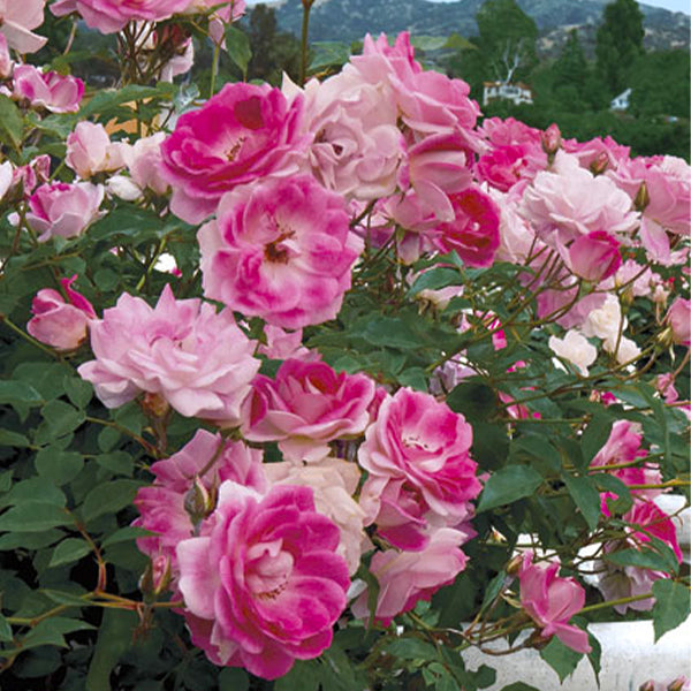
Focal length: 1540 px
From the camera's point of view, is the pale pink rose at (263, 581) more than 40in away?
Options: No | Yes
No
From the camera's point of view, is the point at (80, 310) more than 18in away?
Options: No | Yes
Yes
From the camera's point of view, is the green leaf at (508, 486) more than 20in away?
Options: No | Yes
Yes
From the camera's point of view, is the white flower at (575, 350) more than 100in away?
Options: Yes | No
No
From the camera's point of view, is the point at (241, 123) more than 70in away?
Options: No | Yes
No
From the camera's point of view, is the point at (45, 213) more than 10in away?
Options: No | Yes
Yes
